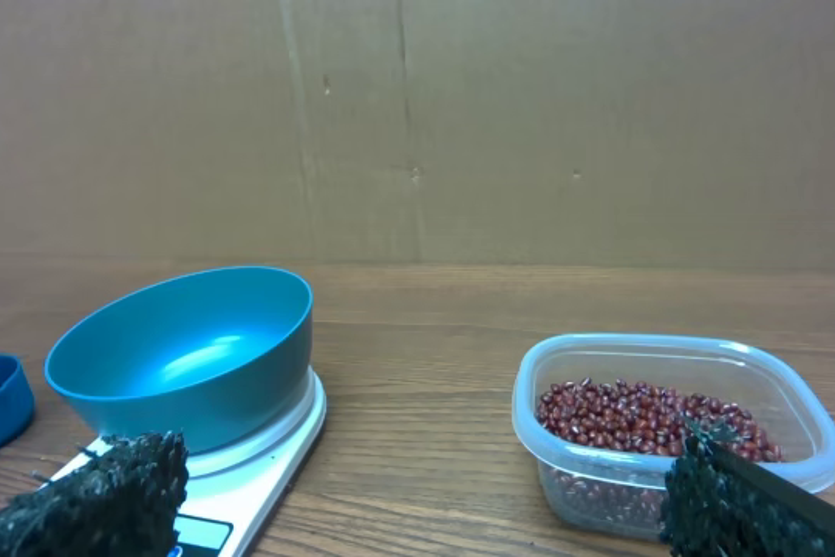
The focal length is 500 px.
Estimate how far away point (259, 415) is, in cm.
31.3
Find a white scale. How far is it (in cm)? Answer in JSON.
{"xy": [243, 472], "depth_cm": 31.6}
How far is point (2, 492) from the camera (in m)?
0.346
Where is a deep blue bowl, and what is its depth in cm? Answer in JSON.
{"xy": [184, 358], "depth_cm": 40.2}
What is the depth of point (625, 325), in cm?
48.5
